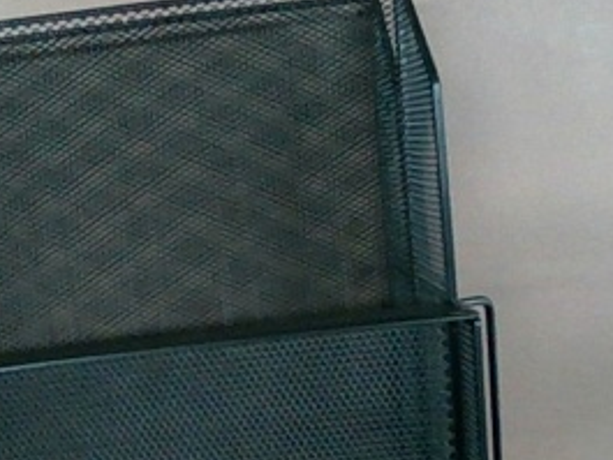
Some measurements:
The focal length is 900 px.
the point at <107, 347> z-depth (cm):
35
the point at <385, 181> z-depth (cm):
47
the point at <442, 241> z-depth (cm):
36
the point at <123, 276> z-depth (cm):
46
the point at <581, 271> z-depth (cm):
49
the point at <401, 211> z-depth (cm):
45
